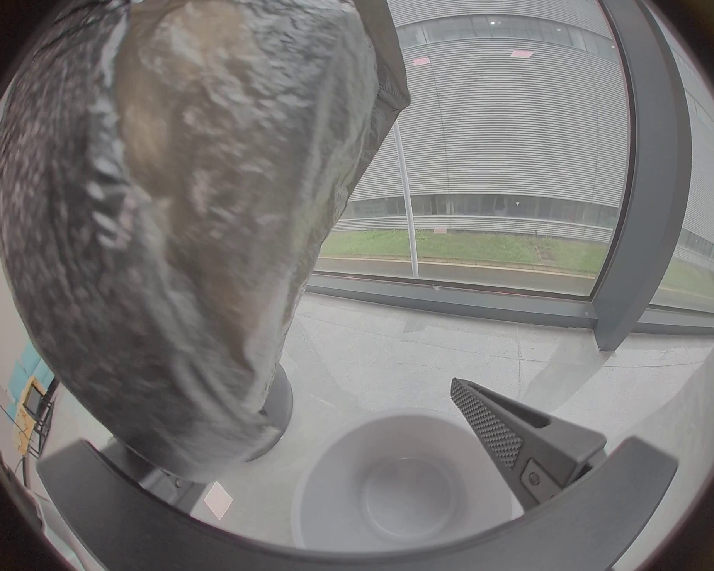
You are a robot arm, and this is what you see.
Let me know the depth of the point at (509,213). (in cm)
40.7 centimeters.
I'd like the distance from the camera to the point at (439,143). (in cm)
38.2 centimeters.
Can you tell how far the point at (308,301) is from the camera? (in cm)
80.4 centimeters.
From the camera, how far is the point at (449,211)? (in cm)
47.9 centimeters.
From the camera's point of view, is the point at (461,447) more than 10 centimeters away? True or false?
True.
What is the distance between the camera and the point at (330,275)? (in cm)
83.6 centimeters.
